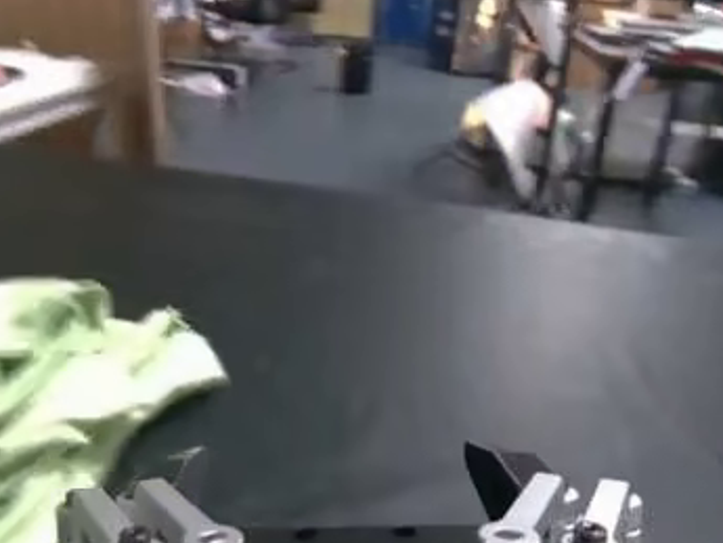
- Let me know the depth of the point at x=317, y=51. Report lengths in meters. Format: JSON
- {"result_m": 6.67}
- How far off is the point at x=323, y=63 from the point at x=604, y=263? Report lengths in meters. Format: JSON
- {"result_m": 5.95}
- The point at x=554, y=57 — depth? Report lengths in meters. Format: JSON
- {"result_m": 3.70}
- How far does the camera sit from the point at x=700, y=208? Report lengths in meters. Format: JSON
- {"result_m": 3.31}
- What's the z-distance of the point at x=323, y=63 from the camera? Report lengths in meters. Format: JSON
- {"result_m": 6.18}
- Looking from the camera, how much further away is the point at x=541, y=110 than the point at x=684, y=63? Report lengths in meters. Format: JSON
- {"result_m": 1.55}
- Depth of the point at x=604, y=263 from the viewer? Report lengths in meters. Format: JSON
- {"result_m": 0.54}
